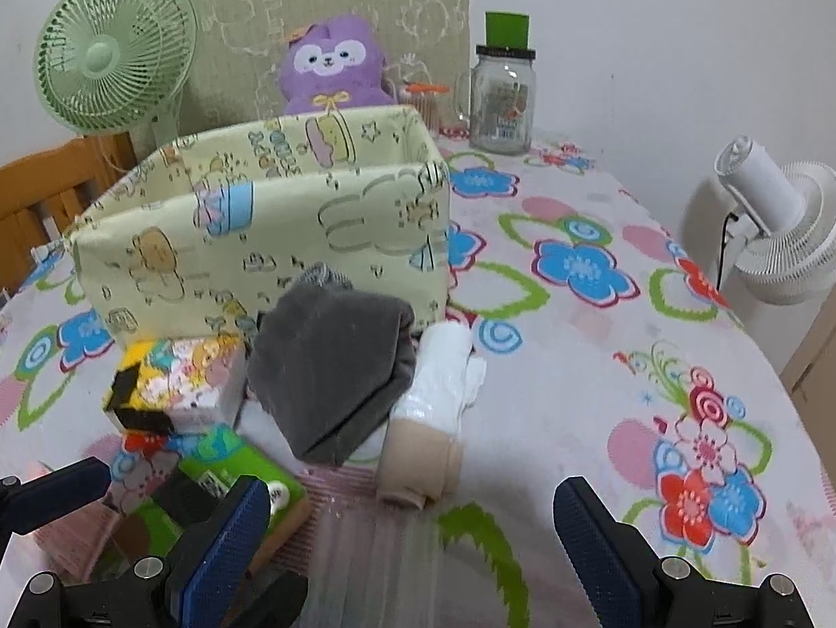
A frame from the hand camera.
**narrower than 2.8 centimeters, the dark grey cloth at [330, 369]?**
no

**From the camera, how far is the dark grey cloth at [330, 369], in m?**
approximately 0.160 meters

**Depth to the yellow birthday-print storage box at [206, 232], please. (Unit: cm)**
approximately 15.8 centimeters

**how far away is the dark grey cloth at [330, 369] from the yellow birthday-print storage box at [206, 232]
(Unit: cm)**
approximately 8.3 centimeters

